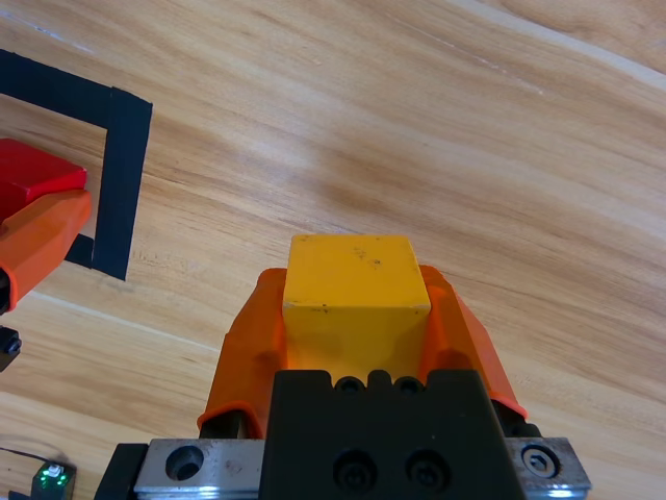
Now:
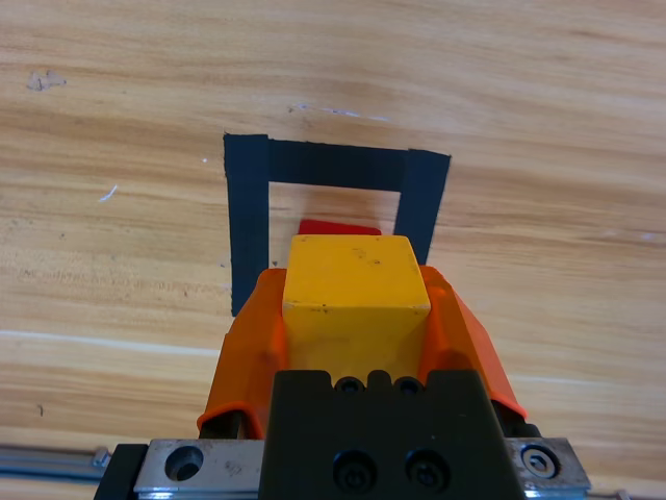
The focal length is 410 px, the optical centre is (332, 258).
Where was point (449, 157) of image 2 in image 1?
[150, 105]
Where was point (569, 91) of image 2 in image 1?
[255, 66]
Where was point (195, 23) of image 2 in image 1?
out of view
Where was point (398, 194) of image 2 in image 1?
[104, 131]
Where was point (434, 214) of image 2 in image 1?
[141, 160]
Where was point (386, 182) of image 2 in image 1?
[93, 116]
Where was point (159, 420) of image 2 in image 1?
out of view
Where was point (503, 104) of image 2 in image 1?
[196, 64]
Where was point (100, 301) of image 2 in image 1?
out of view
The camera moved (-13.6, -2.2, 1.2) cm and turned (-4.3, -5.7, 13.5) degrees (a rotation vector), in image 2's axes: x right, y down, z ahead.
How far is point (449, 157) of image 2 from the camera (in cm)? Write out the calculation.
Same point in image 1: (150, 105)
Lens distortion: small
With the camera's turn undone = (150, 105) rotated by (4.3, 5.7, -13.5) degrees = (159, 118)
Disparity in x = 159 - 449 = -290 px
Pixels from centre = 159 - 332 = -173 px
Depth = (focal length * move right - pixels from centre * move ahead) / disparity = (410 * (-13.6) - (-173) * 1.2) / (-290) = (-5576 - (-207.6)) / (-290) = -5368.4 / (-290) = 18.5 cm
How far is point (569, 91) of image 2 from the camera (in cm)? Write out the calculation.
Same point in image 1: (255, 66)
Lens distortion: small
With the camera's turn undone = (255, 66) rotated by (4.3, 5.7, -13.5) degrees = (247, 51)
Disparity in x = 247 - 569 = -322 px
Pixels from centre = 247 - 332 = -85 px
Depth = (focal length * move right - pixels from centre * move ahead) / disparity = (410 * (-13.6) - (-85) * 1.2) / (-322) = (-5576 - (-102)) / (-322) = -5474 / (-322) = 17.0 cm
